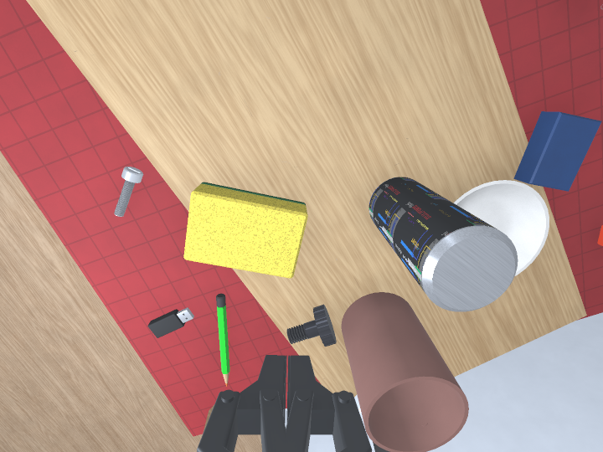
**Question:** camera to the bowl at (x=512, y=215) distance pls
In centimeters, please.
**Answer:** 30.7 cm

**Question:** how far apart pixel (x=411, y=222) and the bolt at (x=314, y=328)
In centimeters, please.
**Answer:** 15.8 cm

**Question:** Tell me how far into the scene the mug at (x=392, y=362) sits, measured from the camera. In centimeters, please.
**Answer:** 24.9 cm

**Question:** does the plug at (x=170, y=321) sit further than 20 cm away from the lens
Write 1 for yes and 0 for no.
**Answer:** 1

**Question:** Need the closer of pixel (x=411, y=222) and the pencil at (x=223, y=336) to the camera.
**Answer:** Pixel (x=411, y=222)

